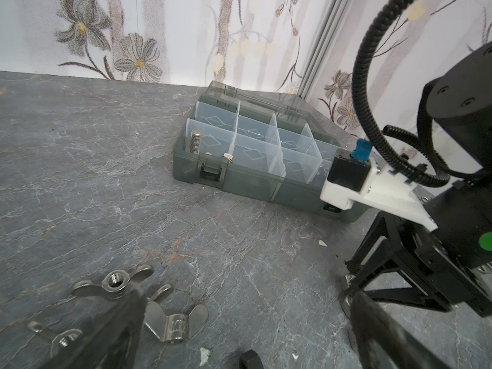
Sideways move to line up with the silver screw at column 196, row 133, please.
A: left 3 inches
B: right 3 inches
A
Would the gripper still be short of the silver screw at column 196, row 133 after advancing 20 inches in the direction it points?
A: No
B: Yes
A
